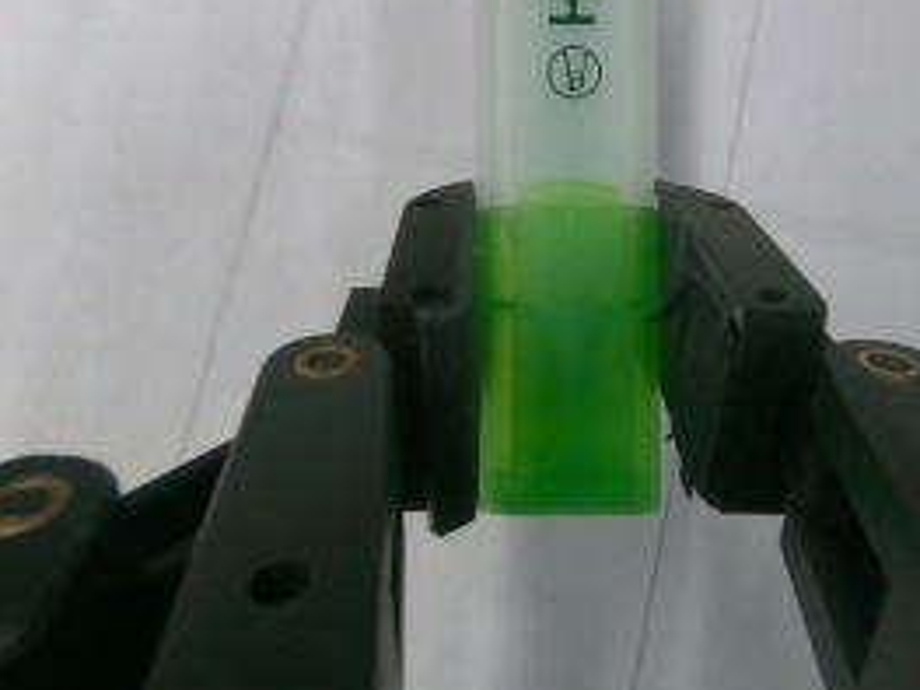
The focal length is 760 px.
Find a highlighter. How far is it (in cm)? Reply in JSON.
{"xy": [575, 337], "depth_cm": 9.0}
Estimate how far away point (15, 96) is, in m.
0.162
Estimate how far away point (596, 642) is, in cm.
13.8
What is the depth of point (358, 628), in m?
0.049
